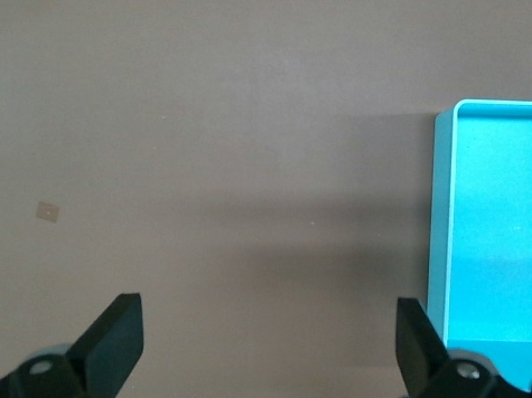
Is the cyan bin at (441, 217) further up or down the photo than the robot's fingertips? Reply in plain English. The cyan bin at (441, 217) is further up in the photo.
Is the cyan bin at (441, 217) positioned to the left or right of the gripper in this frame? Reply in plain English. To reach the cyan bin at (441, 217), the hand has to go right.
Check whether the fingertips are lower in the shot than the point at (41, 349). No.
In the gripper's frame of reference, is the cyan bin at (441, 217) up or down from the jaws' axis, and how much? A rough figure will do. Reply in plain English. The up/down move of the end effector in its own frame that lines it up with the cyan bin at (441, 217) is 0.06 m down.
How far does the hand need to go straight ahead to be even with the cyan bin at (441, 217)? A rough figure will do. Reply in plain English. Ignoring sideways offset, the cyan bin at (441, 217) is ahead of the fingertips along the tool axis by 0.33 m.
